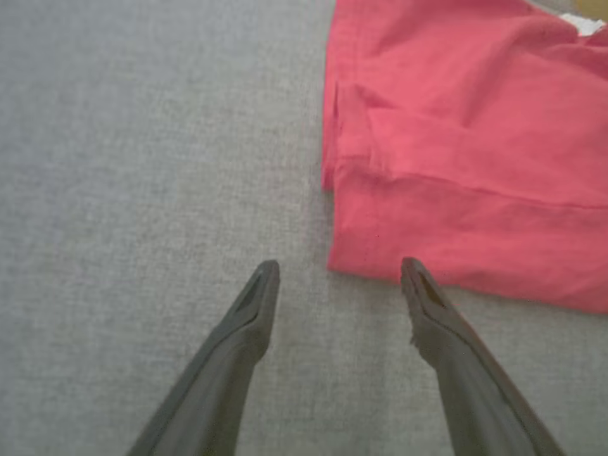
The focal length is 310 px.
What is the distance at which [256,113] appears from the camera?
0.464 feet

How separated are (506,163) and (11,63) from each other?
214mm

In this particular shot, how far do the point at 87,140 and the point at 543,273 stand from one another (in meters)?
0.187

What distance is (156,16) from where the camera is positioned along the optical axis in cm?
16.3

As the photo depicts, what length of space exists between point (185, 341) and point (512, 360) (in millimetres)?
124

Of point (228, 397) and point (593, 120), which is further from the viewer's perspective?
point (593, 120)

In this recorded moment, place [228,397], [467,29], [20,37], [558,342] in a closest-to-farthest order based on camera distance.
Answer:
1. [228,397]
2. [558,342]
3. [20,37]
4. [467,29]

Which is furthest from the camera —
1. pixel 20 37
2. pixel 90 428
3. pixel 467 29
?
pixel 467 29

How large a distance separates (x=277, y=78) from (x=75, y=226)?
10.5 centimetres

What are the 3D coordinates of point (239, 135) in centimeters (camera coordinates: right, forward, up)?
(-2.7, 13.5, 3.9)

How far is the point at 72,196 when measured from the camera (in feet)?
0.374

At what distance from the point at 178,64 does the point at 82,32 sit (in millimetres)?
47

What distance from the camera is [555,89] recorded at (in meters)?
0.174

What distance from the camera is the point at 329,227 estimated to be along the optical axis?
0.123 m

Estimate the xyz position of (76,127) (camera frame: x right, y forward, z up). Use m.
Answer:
(-0.086, 0.126, 0.038)

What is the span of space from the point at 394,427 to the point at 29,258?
0.132 meters

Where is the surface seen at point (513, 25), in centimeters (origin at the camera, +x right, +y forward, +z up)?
(13.4, 18.4, 13.0)

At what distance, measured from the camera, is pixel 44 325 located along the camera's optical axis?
0.320 ft

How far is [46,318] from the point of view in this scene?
0.098 m

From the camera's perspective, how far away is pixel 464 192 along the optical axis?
0.117 m

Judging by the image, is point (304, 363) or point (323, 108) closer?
point (304, 363)

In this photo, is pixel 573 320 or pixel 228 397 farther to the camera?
pixel 573 320

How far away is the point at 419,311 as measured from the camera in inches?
3.19
